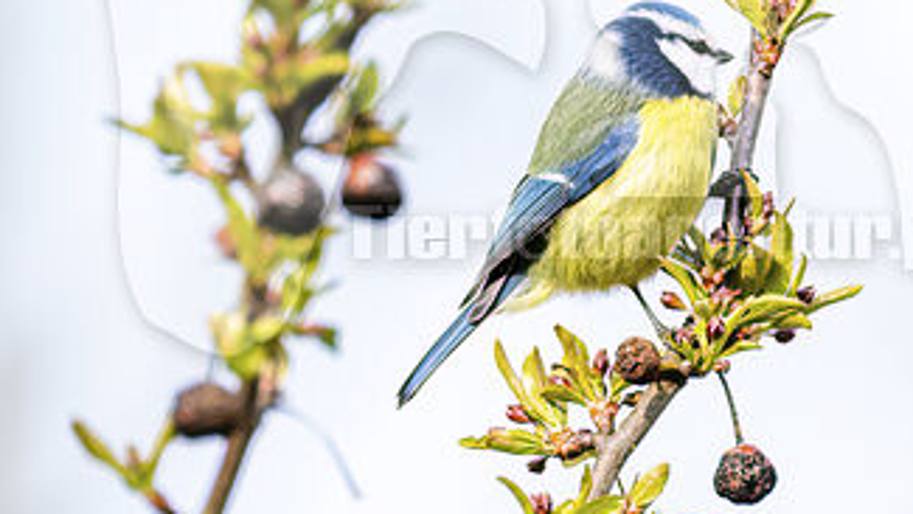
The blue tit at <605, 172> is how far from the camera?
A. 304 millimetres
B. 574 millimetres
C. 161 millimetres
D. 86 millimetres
B. 574 millimetres
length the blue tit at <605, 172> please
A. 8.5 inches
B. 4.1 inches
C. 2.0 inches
B. 4.1 inches
